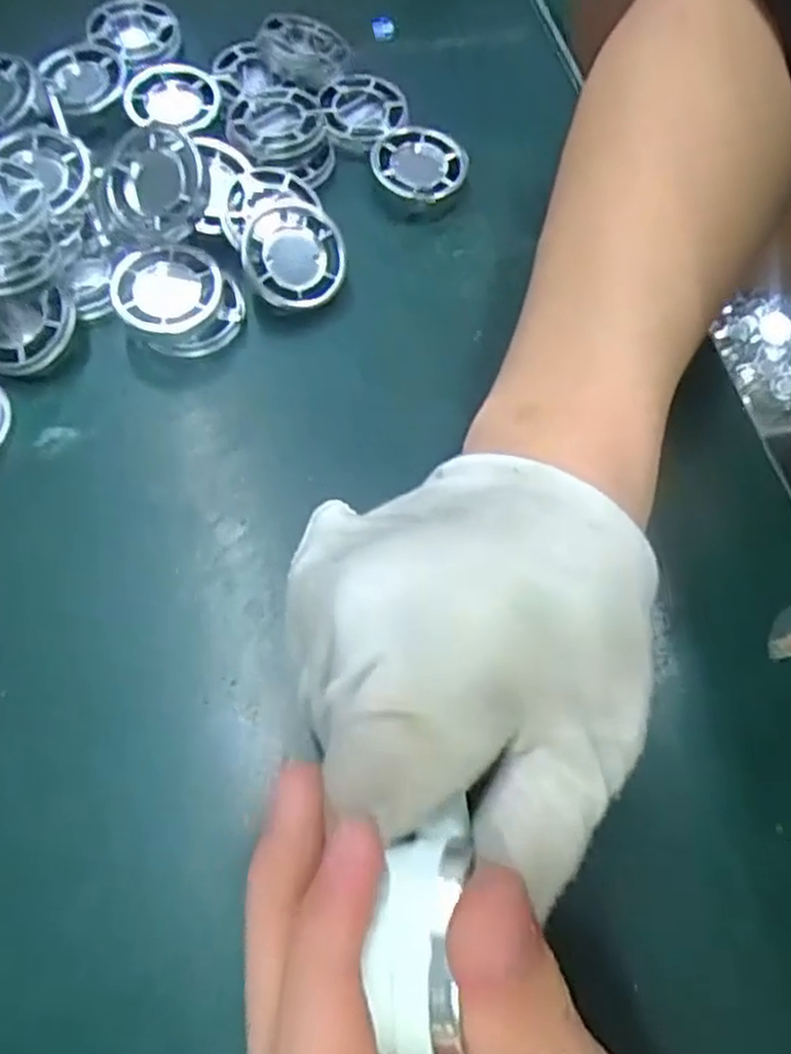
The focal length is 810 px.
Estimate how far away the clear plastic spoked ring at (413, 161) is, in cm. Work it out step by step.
Opposite edges: (370, 164), (468, 164)
Physical size ≈ 4.1 cm
Size in pixels = 468 - 370 = 98 px
Depth = focal length × physical size / size in pixels = 810 × 4.1 / 98 = 33.9 cm
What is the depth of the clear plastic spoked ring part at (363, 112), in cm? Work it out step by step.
Opposite edges: (322, 112), (408, 112)
Physical size ≈ 3.7 cm
Size in pixels = 408 - 322 = 86 px
Depth = focal length × physical size / size in pixels = 810 × 3.7 / 86 = 34.8 cm
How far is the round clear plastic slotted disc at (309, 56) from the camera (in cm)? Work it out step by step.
Opposite edges: (258, 51), (351, 51)
Physical size ≈ 4.0 cm
Size in pixels = 351 - 258 = 93 px
Depth = focal length × physical size / size in pixels = 810 × 4.0 / 93 = 34.8 cm
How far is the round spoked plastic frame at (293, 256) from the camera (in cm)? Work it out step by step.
Opposite edges: (294, 200), (294, 312)
Physical size ≈ 4.2 cm
Size in pixels = 312 - 200 = 112 px
Depth = focal length × physical size / size in pixels = 810 × 4.2 / 112 = 30.4 cm
